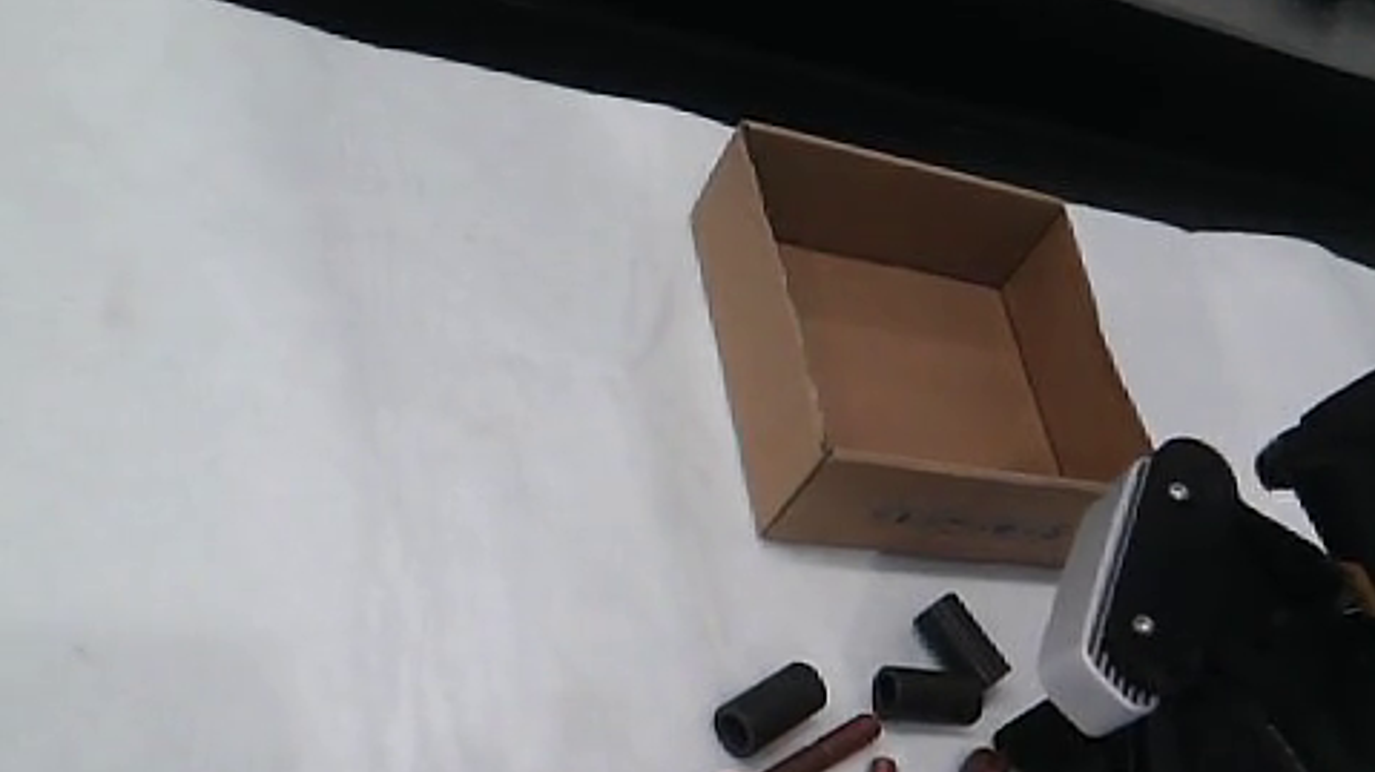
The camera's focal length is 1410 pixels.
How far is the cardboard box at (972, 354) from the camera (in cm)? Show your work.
True size ~ 15.0 cm
Edge pixels: (716, 327), (1115, 369)
Apparent size = sqrt((1115 - 716)**2 + (369 - 327)**2) = 401 px
Depth = focal length * true size / apparent size = 1410 * 15.0 / 401 = 52.7 cm
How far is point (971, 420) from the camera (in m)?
0.545
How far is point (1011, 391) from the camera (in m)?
0.566
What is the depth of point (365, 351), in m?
0.445
